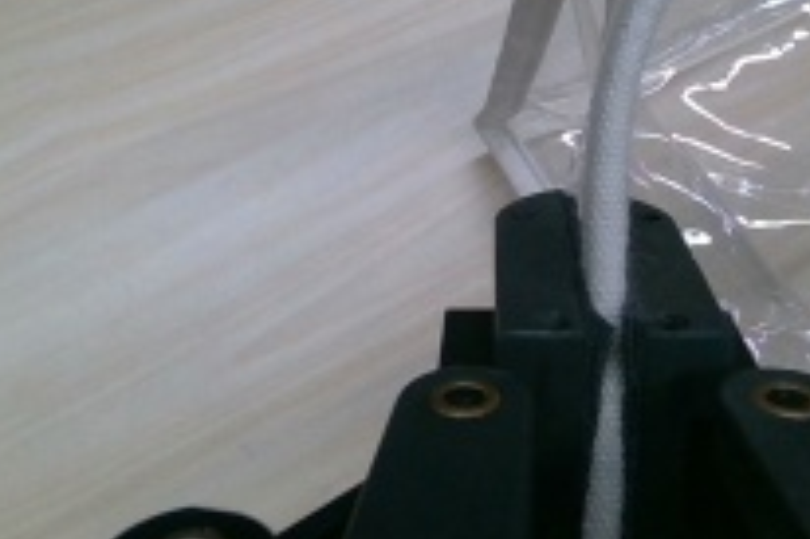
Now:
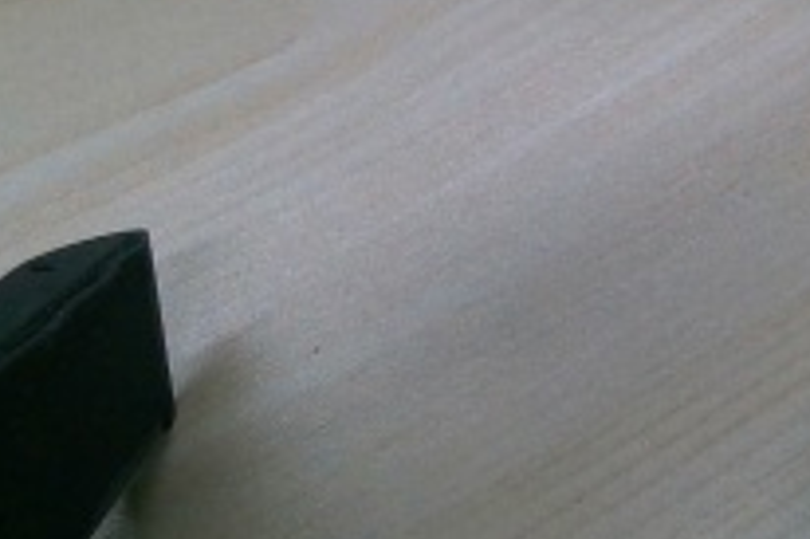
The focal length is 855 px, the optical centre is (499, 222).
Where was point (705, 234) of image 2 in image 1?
out of view
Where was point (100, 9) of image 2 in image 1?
out of view
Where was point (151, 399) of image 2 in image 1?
on the gripper
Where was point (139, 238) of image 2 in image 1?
on the gripper
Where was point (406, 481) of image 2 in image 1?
out of view
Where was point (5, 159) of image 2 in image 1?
out of view
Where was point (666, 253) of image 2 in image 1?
out of view
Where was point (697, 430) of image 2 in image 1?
out of view
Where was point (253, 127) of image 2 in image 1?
out of view
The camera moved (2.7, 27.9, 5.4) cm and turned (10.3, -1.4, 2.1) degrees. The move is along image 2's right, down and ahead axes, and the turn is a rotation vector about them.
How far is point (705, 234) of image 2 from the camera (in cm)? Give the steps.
In image 1: out of view, so can't triangulate
Depth: about 10.9 cm
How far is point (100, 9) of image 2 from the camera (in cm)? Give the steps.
In image 1: out of view, so can't triangulate
Depth: about 12.4 cm
